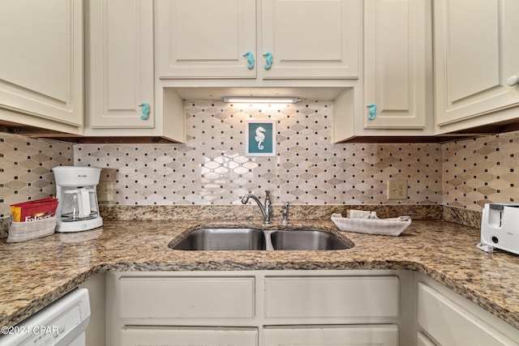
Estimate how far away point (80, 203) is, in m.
1.212
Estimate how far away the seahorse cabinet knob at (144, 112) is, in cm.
115.9
